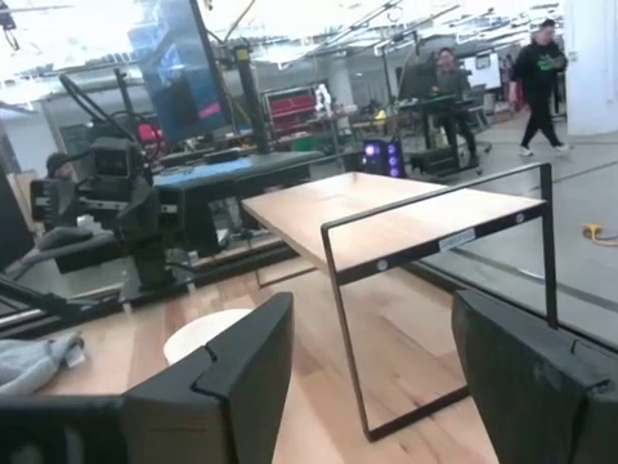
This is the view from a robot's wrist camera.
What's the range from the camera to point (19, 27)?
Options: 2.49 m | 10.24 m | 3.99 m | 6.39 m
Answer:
3.99 m
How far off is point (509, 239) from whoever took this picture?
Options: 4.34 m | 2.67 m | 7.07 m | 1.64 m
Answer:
2.67 m
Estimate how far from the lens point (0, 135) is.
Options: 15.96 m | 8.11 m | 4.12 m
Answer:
4.12 m
